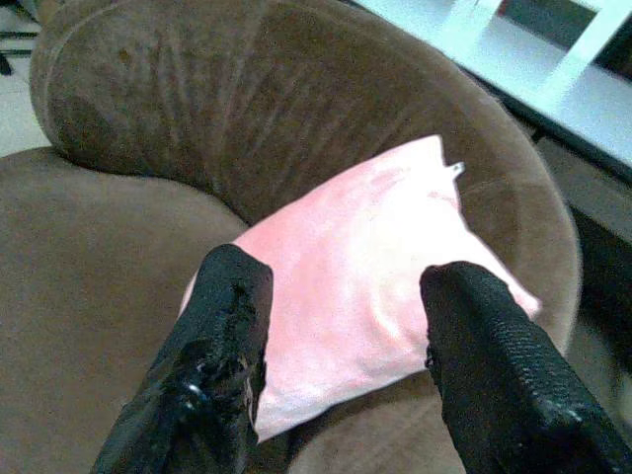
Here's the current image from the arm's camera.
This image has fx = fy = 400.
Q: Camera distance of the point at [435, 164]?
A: Approximately 42 cm.
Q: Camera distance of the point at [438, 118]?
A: Approximately 53 cm.
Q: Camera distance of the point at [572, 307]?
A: Approximately 40 cm.
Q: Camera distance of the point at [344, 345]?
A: Approximately 33 cm.
